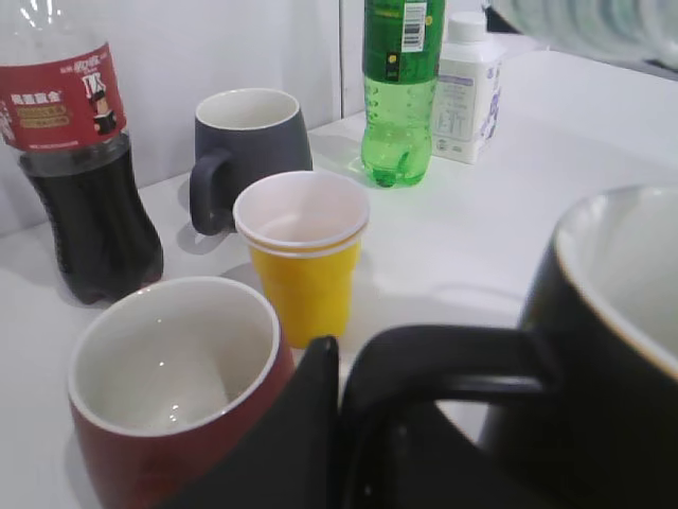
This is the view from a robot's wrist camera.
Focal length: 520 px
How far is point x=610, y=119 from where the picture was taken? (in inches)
Estimated at 21.5 inches.
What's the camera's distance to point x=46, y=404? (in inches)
I'd estimate 10.8 inches.
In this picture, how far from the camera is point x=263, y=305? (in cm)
It's 21.4 centimeters away.
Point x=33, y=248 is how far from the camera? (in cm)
Approximately 38.8 centimeters.
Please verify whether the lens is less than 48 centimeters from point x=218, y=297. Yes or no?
yes
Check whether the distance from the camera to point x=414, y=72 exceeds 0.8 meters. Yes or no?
no
